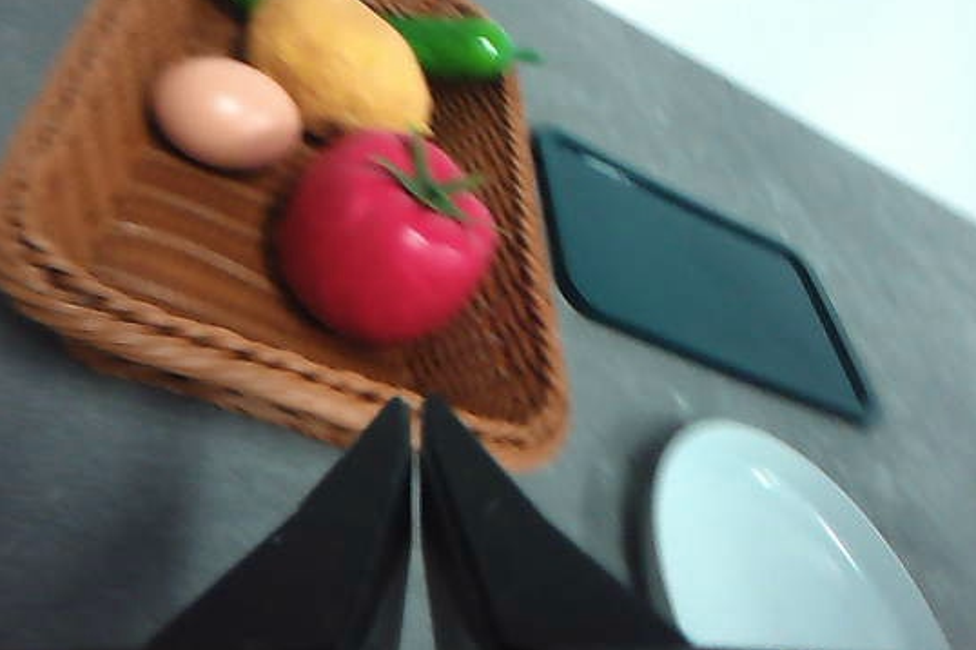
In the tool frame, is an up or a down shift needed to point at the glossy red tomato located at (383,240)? down
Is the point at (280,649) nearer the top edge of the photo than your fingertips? no
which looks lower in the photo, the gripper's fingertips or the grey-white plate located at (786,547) the grey-white plate located at (786,547)
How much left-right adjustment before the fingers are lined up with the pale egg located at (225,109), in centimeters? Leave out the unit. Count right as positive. -7.5
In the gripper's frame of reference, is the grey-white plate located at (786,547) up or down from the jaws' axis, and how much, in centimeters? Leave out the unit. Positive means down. +21.9
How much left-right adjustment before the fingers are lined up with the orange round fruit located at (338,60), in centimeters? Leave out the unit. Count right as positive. -3.5
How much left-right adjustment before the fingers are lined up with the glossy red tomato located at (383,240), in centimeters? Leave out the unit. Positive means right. -1.2
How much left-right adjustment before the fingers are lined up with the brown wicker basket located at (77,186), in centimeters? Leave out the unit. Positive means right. -10.9
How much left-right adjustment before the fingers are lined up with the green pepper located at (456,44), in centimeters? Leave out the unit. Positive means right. +1.9
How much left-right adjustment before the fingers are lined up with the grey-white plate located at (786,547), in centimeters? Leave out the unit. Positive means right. +18.0
